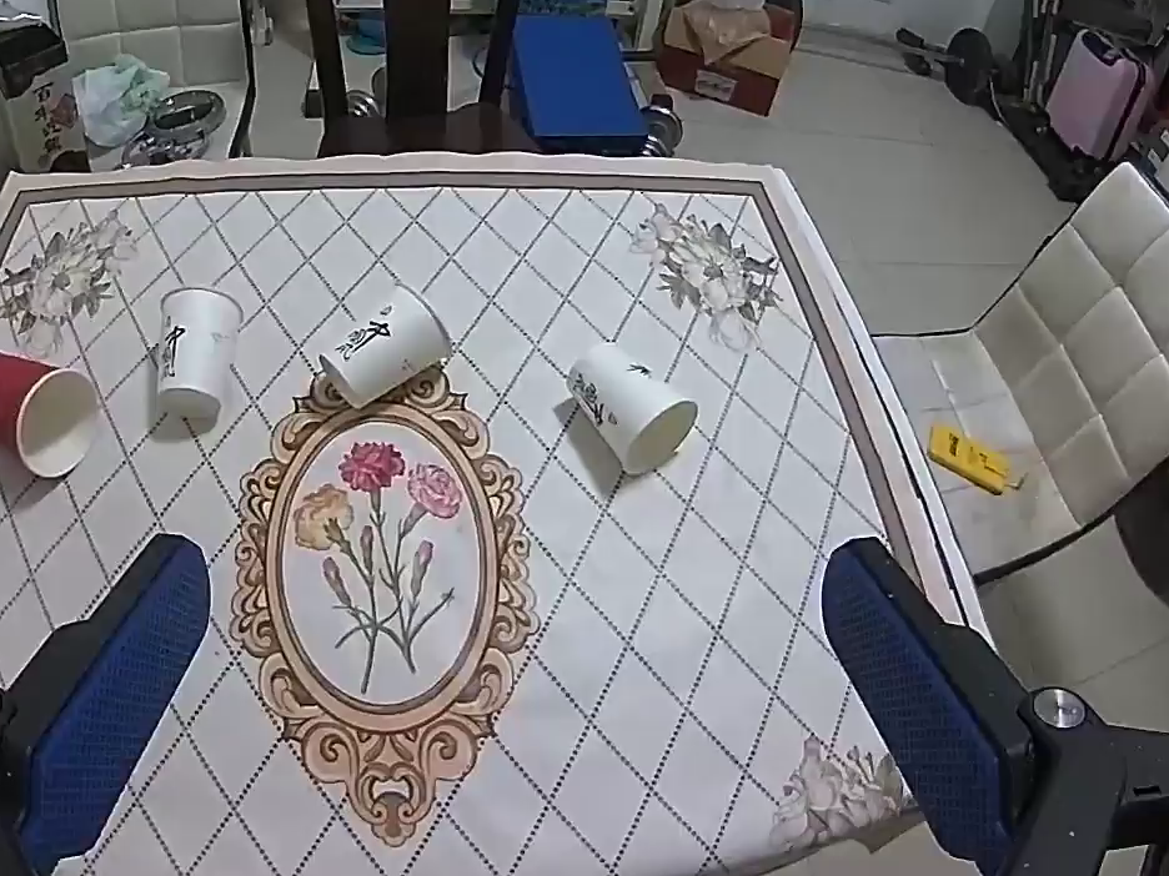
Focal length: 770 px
Input: Sliding the red cup near (36, 411) straight sideways in the image until it meets the white cup near (633, 411), which direction would it travel: right or left? Answer in JSON.
Output: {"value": "right"}
Input: If you numbered the red cup near (36, 411) and the white cup near (633, 411) from left to right, which would get number 1: the white cup near (633, 411) or the red cup near (36, 411)? Answer in JSON.
Output: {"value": "the red cup"}
